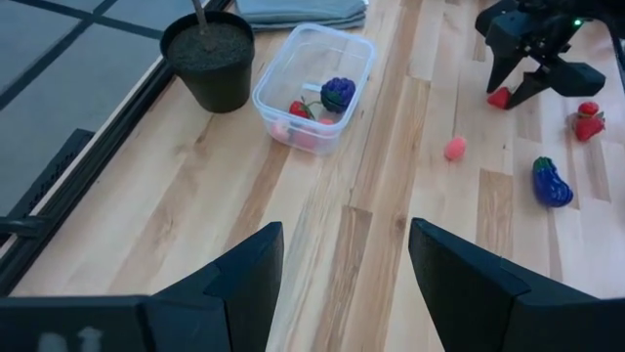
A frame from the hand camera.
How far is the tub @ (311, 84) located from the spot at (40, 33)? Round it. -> 214 centimeters.
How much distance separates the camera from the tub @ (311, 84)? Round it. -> 51 centimeters.
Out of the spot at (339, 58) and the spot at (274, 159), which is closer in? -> The spot at (274, 159).
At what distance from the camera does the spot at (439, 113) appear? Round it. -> 49 centimeters.
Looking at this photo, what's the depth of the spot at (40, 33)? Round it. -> 179 centimeters.
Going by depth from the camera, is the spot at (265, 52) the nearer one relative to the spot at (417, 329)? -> No.
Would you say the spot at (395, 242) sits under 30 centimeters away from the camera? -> No.
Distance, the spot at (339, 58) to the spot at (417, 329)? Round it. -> 43 centimeters.
